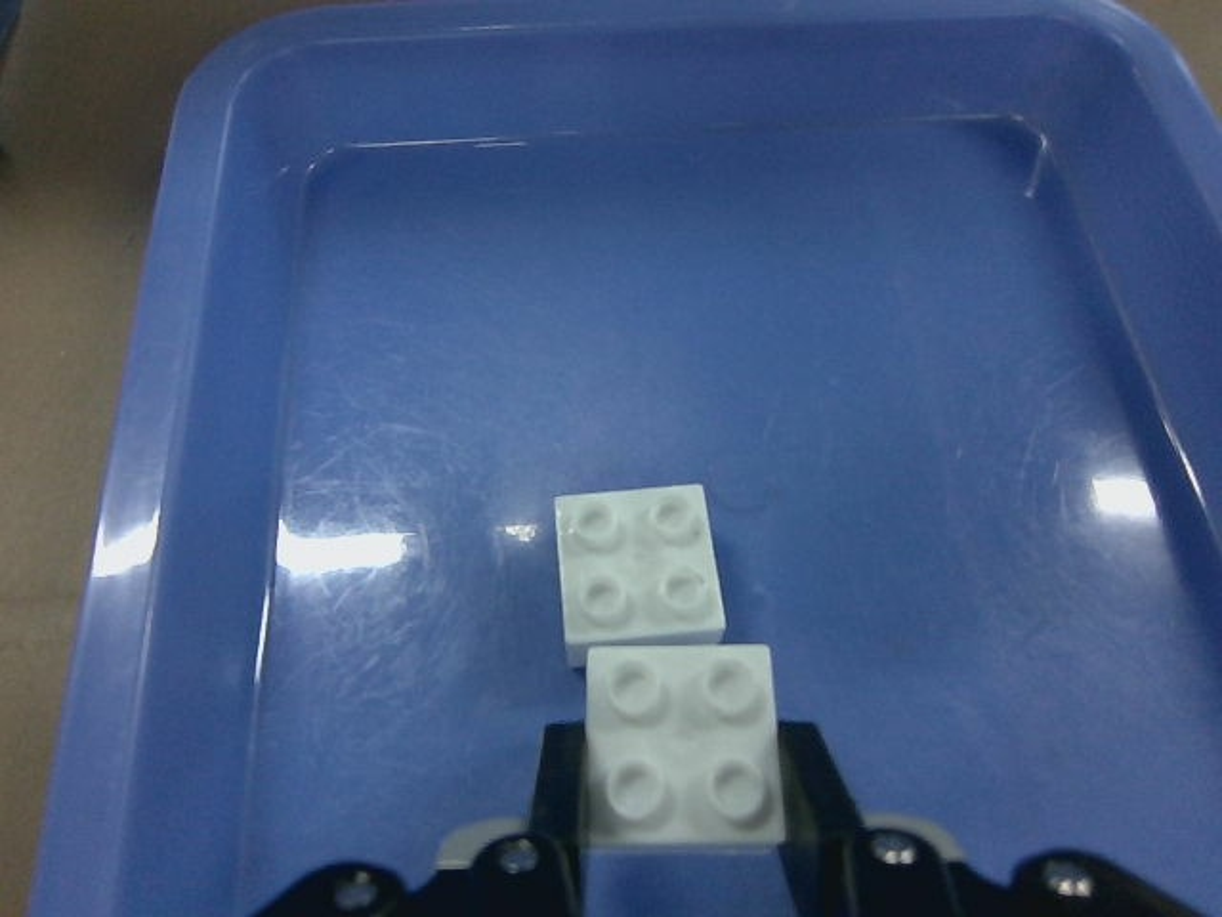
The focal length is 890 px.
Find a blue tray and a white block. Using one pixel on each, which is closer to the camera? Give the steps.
Blue tray: at (867, 268), depth ≈ 24.2 cm
White block: at (680, 717), depth ≈ 14.9 cm
Comparison: 14.9 < 24.2
Closer: white block
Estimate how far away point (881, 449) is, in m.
0.22
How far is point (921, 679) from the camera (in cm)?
19.2
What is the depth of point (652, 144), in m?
0.26
